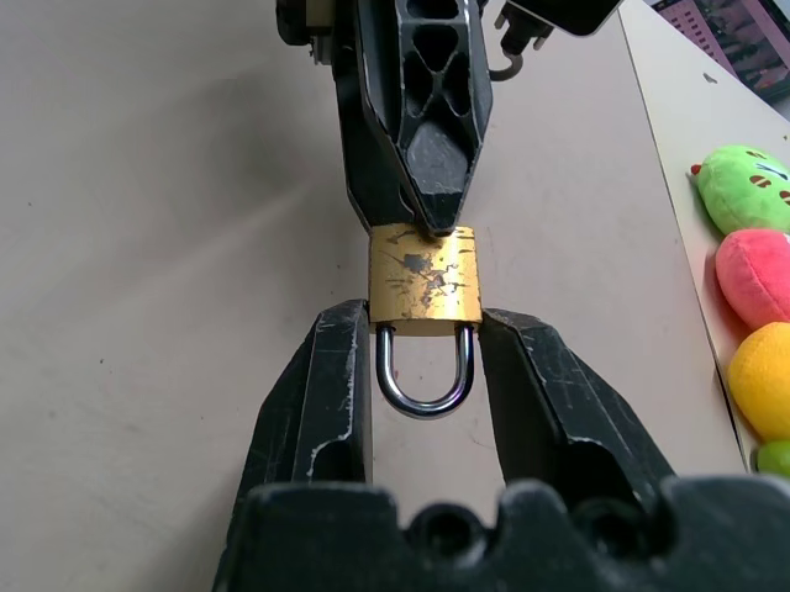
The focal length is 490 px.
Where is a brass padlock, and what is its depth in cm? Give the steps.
Location: (424, 289)
Edges: (425, 237), (425, 418)
Size in pixels = 418 − 237 = 181 px
Real size ≈ 3.9 cm
Depth = focal length × real size ÷ size in pixels = 490 × 3.9 ÷ 181 = 10.6 cm
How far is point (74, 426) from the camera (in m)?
0.11
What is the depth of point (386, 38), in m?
0.11
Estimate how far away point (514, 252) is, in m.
0.23
